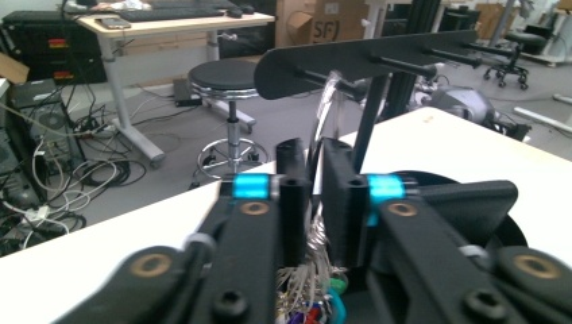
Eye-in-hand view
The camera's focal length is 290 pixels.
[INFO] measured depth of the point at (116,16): 1.17 m
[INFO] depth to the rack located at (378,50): 0.19 m
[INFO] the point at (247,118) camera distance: 1.71 m
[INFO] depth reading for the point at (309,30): 2.33 m
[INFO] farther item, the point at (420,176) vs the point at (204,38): the point at (204,38)
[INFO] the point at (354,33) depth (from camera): 2.46 m
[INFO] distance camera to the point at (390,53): 0.20 m
